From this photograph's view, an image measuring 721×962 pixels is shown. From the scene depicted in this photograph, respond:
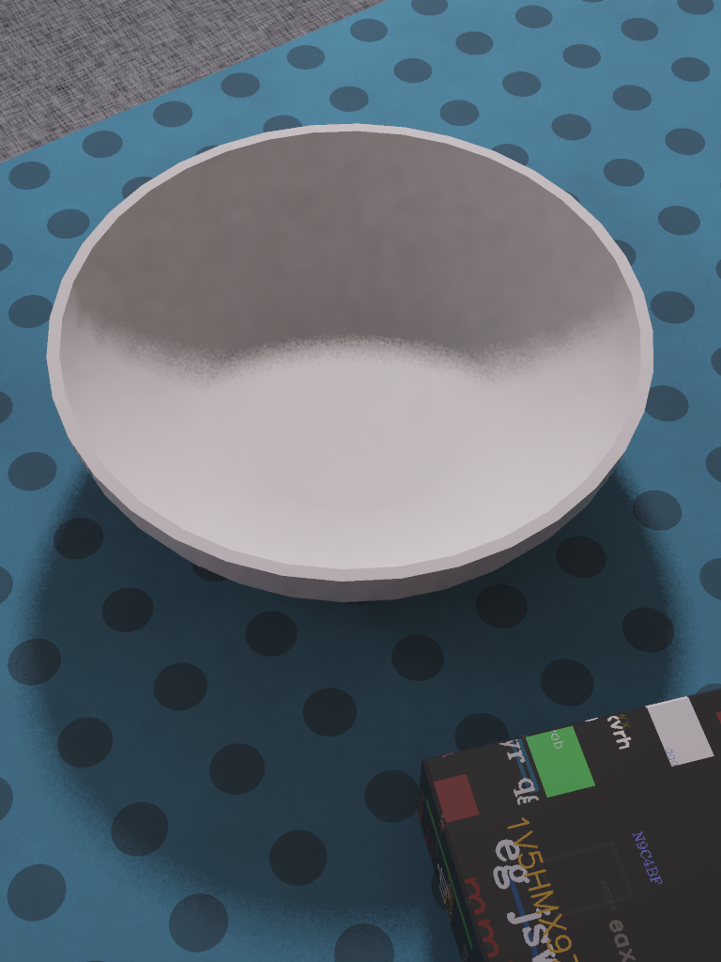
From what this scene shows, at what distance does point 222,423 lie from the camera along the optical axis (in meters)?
0.37

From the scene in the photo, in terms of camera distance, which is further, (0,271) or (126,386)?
(0,271)

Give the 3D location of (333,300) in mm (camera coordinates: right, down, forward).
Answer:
(-7, -50, 398)

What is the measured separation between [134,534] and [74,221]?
11.4 centimetres

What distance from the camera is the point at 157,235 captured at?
1.242 feet

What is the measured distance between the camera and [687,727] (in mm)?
298

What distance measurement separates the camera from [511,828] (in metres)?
0.28

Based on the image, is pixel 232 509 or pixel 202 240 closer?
pixel 232 509

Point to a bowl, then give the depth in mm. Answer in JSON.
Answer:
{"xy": [350, 360], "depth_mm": 388}

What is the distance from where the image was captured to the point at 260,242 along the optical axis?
0.40m

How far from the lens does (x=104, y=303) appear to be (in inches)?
14.41

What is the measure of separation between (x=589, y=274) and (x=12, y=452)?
156 mm

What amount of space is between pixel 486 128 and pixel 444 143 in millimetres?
71

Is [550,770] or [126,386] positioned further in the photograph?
[126,386]

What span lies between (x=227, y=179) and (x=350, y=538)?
106 millimetres

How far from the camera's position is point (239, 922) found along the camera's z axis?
0.991ft

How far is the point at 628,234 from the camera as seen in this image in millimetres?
422

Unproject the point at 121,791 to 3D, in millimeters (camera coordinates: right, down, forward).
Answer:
(-53, 69, 319)
